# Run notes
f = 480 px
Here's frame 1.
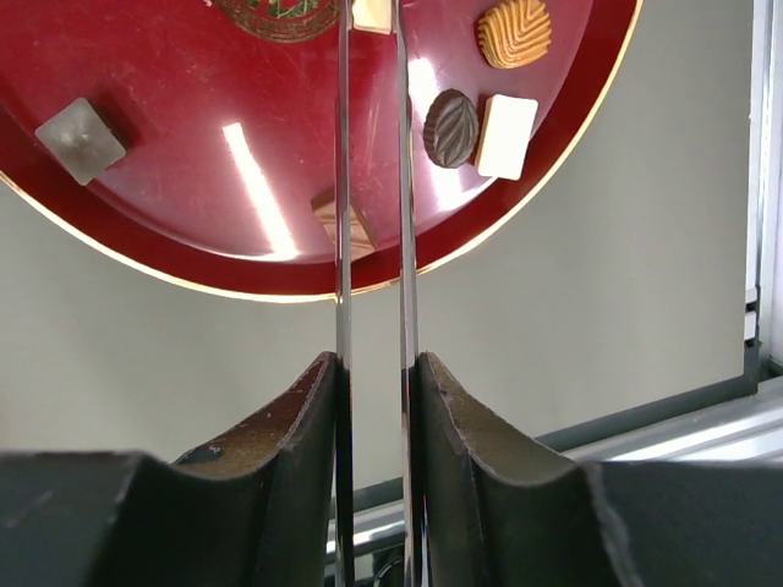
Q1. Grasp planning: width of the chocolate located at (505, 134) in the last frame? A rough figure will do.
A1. 0.02 metres

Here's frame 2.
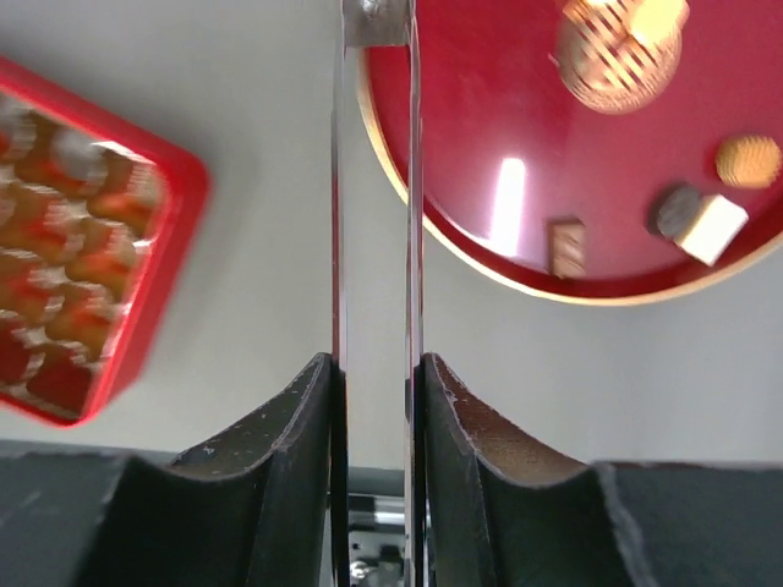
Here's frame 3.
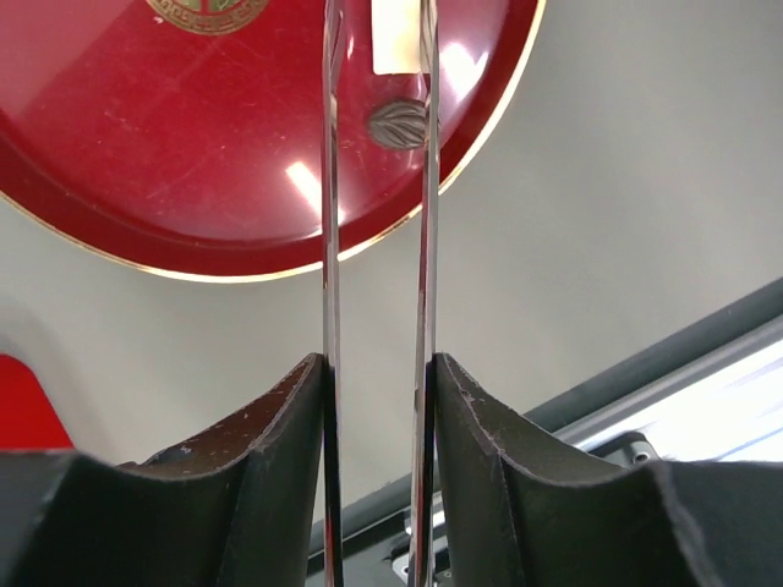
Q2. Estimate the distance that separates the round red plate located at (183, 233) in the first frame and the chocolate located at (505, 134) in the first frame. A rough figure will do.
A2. 0.16 metres

